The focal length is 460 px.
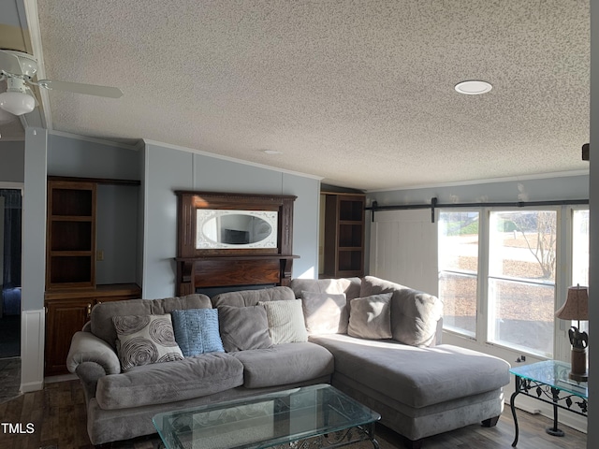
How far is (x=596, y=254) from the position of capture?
799mm

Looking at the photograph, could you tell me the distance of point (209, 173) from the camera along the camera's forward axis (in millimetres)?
5297

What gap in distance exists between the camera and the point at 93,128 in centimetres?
465

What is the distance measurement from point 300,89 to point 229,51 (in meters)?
0.57

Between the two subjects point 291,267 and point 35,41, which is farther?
point 291,267

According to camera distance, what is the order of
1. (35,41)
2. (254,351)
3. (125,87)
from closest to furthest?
(35,41) → (125,87) → (254,351)

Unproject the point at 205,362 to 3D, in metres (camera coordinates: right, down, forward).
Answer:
(-0.73, 1.07, 3.55)

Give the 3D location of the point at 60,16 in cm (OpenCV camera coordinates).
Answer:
(-110, -96, 210)

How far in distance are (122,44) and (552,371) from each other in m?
3.59

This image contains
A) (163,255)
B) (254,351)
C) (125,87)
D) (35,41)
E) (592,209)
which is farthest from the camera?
(163,255)

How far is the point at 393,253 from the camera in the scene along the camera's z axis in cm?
605

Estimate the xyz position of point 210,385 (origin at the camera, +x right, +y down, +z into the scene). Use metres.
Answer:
(-0.67, 1.21, 3.44)

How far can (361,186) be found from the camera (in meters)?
6.38

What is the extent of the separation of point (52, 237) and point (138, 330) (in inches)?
84.8

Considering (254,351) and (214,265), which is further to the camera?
(214,265)

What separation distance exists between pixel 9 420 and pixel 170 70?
3028 millimetres

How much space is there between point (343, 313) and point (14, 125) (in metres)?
3.77

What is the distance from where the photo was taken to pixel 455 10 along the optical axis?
1708mm

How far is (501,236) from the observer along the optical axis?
4.57 m

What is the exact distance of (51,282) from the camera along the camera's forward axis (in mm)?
4945

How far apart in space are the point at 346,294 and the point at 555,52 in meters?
3.37

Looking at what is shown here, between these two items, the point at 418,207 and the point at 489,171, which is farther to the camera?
the point at 418,207

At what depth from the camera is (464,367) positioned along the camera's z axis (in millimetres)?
3516
